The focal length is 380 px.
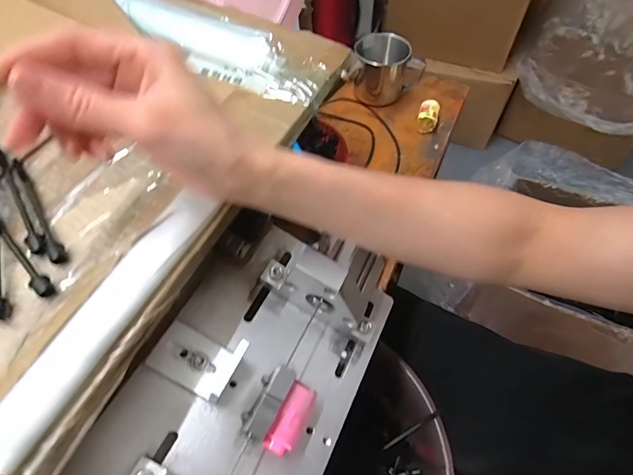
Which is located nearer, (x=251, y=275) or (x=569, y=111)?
(x=251, y=275)

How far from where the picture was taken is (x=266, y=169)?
8.44 inches

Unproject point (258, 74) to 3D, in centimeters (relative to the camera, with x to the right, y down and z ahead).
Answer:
(-5.1, -14.2, 33.0)

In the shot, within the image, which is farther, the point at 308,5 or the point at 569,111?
the point at 308,5

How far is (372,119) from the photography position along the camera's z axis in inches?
20.48

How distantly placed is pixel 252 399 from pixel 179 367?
0.06 metres

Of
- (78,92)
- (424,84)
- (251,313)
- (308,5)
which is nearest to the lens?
(78,92)

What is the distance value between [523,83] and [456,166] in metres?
0.35

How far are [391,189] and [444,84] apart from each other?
0.40 meters

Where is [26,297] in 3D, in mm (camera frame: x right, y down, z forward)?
(-174, 36, 227)

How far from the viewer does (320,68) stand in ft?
1.14

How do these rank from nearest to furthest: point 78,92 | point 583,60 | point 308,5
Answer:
point 78,92, point 583,60, point 308,5

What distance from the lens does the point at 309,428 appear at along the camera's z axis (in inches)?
11.58

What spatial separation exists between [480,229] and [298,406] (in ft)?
0.60

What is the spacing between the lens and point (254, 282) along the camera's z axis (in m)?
0.33

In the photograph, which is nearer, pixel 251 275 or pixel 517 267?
pixel 517 267

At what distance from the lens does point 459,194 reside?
0.877 ft

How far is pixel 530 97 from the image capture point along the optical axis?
1345mm

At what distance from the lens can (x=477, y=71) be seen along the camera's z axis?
1.30 metres

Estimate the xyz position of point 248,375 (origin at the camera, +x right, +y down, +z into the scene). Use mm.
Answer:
(-53, 109, 298)

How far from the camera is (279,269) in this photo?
12.76 inches

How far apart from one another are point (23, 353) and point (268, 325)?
16.5 centimetres

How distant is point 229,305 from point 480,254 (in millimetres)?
201
